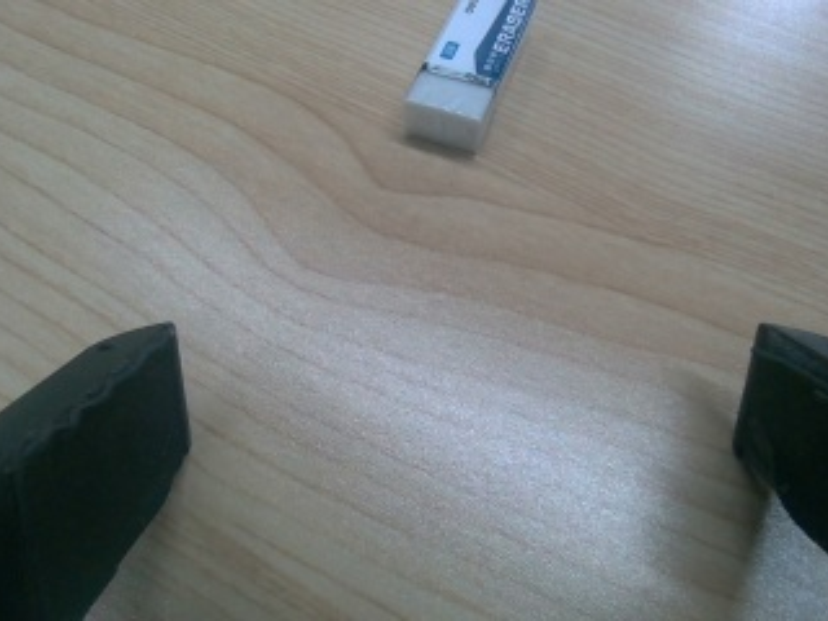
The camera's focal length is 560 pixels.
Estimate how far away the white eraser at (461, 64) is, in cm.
12.4
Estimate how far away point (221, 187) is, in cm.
12.1
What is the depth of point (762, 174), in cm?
12.3
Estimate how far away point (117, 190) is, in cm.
12.1
